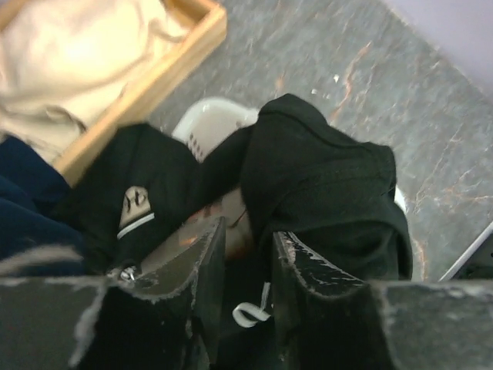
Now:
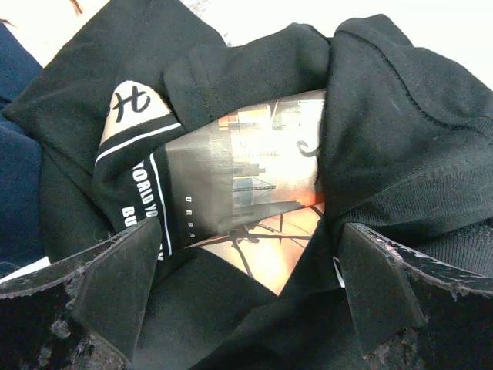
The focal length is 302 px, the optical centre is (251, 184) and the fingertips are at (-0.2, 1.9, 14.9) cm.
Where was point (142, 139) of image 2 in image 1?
[140, 221]
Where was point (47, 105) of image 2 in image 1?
[81, 207]
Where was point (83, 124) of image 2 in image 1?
[106, 217]
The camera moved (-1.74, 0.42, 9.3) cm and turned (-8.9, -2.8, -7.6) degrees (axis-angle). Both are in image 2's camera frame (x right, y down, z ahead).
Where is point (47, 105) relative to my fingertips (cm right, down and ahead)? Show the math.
Match in image 1: (81, 207)
Lens distortion: small
Corrected for the turn = (81, 207) rotated by (8.9, 2.8, 7.6) degrees = (101, 139)
Disparity in x = 101 - 47 = 54 px
Pixels from centre = 101 - 251 = -150 px
Depth = (focal length * move right - pixels from centre * move ahead) / disparity = (302 * (-1.74) - (-150) * 9.3) / 54 = (-525.48 - (-1395)) / 54 = 869.52 / 54 = 16.1 cm
Right of the camera ~ -11.0 cm
Down from the camera ~ -4.3 cm
Offset = (right, down, depth) - fingertips = (-11.0, -4.3, 16.1) - (-0.2, 1.9, 14.9) = (-10.8, -6.2, 1.2) cm
If I closed now, would that point be between the fingertips? no
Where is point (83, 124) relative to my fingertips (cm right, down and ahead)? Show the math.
Match in image 1: (106, 217)
Lens distortion: small
Corrected for the turn = (106, 217) rotated by (8.9, 2.8, 7.6) degrees = (124, 152)
Disparity in x = 124 - 83 = 41 px
Pixels from centre = 124 - 251 = -127 px
Depth = (focal length * move right - pixels from centre * move ahead) / disparity = (302 * (-1.74) - (-127) * 9.3) / 41 = (-525.48 - (-1181.1)) / 41 = 655.62 / 41 = 16.0 cm
Right of the camera = (x - centre x) * depth / focal length = (83 - 251) * 16.0 / 302 = -8.9 cm
Down from the camera = (y - centre y) * depth / focal length = (124 - 184) * 16.0 / 302 = -3.2 cm
Offset = (right, down, depth) - fingertips = (-8.9, -3.2, 16.0) - (-0.2, 1.9, 14.9) = (-8.7, -5.1, 1.1) cm
If I closed now, would that point be between the fingertips? no
